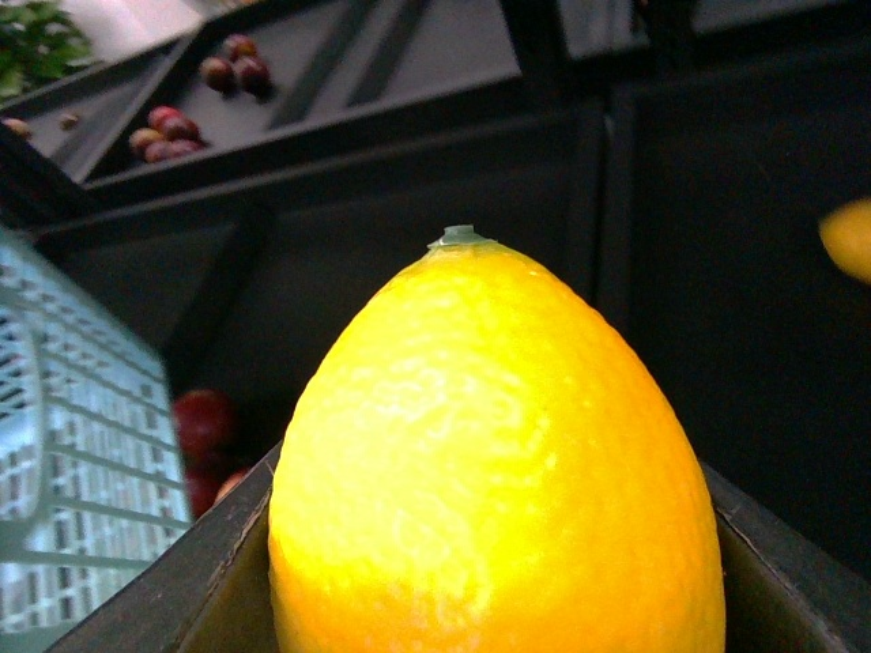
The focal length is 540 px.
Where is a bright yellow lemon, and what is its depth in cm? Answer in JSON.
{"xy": [496, 461], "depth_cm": 6.1}
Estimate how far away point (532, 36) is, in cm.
65.2
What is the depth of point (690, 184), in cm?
60.2
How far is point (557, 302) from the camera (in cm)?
7.4
